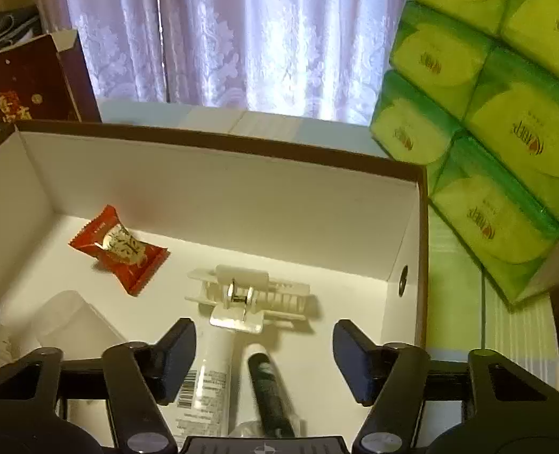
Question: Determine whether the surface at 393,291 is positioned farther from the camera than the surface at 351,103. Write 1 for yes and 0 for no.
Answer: 0

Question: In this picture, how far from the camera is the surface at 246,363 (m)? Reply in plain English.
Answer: The surface at 246,363 sits about 0.27 metres away.

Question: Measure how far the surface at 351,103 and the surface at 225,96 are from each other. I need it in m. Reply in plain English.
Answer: Looks like 0.46 metres.

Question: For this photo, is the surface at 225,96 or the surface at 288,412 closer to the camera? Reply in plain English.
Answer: Closer: the surface at 288,412

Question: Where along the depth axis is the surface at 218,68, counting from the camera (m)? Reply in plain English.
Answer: It's roughly 1.32 metres from the lens.

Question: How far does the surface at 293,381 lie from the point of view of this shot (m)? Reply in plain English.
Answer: I'd say 0.26 metres.

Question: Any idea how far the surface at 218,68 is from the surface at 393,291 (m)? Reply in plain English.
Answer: Close to 1.24 metres.

